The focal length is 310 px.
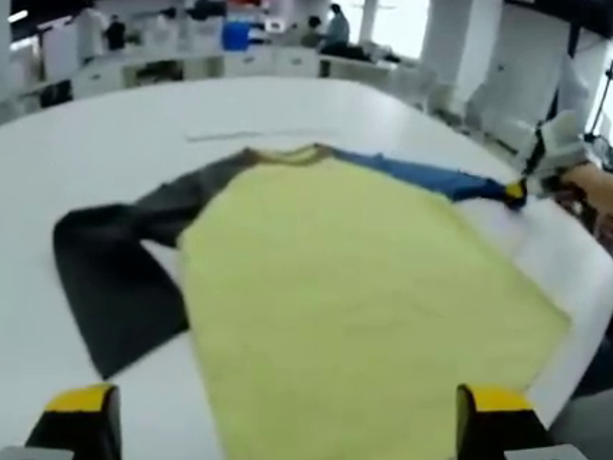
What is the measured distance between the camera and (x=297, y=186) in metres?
0.382

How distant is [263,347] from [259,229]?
0.133 meters

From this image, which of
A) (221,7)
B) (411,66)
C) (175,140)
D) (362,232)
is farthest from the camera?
(221,7)

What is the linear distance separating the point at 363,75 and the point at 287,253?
274.7 cm

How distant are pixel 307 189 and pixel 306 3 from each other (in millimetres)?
5934

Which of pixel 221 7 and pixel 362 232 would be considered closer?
pixel 362 232

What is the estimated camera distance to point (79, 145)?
1.502ft

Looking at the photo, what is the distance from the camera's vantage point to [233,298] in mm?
229

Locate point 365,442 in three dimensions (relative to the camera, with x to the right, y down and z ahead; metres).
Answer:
(0.038, 0.126, 0.150)

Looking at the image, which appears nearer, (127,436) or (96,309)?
(127,436)

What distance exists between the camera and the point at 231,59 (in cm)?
200.6

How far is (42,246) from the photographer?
24.6 cm

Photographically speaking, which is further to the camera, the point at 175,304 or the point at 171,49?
the point at 171,49

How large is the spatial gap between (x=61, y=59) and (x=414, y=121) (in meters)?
2.350

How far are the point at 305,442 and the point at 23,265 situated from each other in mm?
326

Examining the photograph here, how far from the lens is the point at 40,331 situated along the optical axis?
6.73 inches

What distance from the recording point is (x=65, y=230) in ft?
0.764

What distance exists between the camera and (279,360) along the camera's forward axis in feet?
0.628

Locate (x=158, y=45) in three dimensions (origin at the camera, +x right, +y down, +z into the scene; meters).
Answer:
(-1.041, -1.398, 1.760)

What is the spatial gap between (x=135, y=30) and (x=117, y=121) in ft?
15.964

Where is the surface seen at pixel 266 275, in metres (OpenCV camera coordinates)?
(-0.034, 0.038, 0.253)

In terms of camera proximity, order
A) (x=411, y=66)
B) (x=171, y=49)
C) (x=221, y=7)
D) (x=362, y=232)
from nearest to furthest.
1. (x=362, y=232)
2. (x=171, y=49)
3. (x=411, y=66)
4. (x=221, y=7)

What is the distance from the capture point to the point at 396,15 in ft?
13.398
